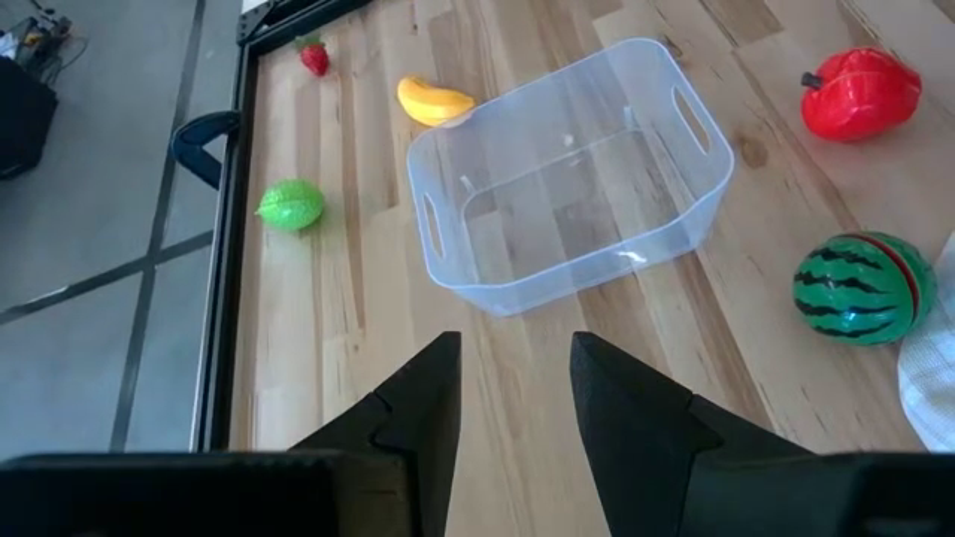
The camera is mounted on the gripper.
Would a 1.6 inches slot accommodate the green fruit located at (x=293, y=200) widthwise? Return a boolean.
false
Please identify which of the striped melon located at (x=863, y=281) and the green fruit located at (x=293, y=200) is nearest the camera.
the striped melon
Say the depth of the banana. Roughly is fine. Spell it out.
eighteen inches
